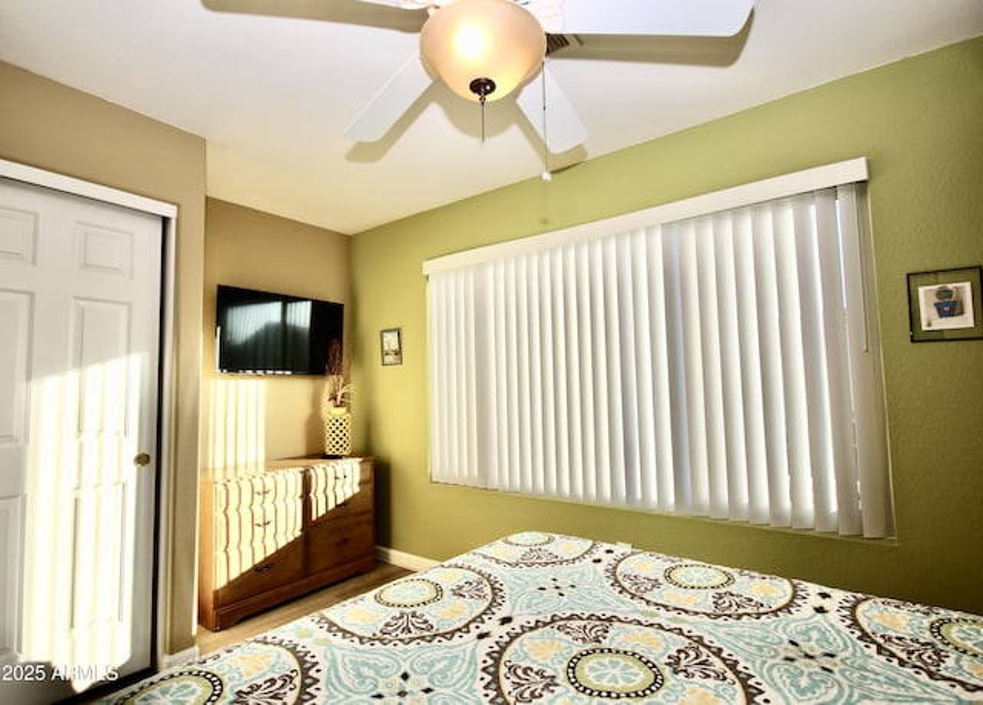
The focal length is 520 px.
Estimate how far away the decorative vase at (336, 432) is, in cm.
373.8
